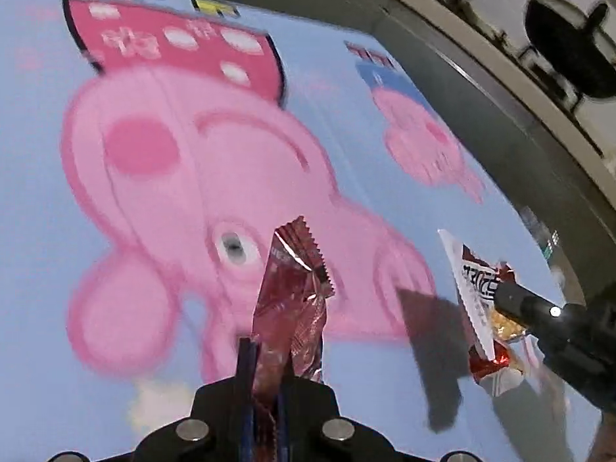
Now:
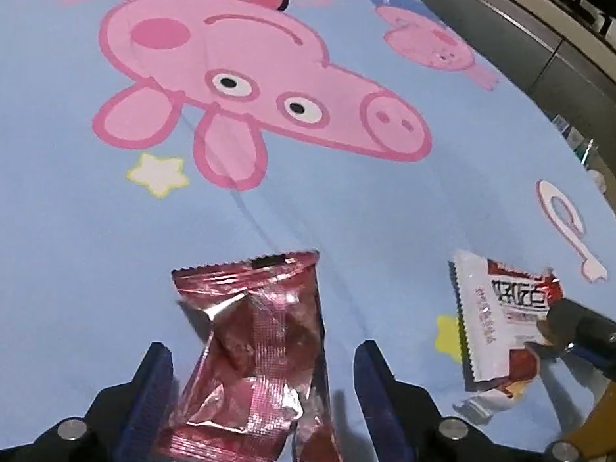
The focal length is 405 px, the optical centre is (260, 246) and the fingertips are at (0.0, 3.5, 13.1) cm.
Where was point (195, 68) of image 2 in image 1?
[191, 217]
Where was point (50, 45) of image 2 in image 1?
out of view
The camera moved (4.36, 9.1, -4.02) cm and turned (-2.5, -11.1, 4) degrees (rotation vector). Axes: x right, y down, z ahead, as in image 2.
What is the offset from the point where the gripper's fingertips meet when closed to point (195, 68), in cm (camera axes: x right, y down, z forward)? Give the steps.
In image 1: (191, 217)
Lens distortion: too large to triangulate
Depth: about 23.4 cm
Right of the camera: about -4.1 cm
Down from the camera: about -11.2 cm
Offset = (right, down, depth) - fingertips = (-4.1, -11.2, 23.4) - (0.0, 3.5, 13.1) = (-4.1, -14.7, 10.3) cm
Between the fingers? no
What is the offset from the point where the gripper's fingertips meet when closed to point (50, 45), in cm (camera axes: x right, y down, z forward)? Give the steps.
In image 1: out of view, so can't triangulate
Depth: about 22.0 cm
Right of the camera: about -14.1 cm
Down from the camera: about -13.5 cm
Offset = (right, down, depth) - fingertips = (-14.1, -13.5, 22.0) - (0.0, 3.5, 13.1) = (-14.1, -17.0, 8.9) cm
Between the fingers? no
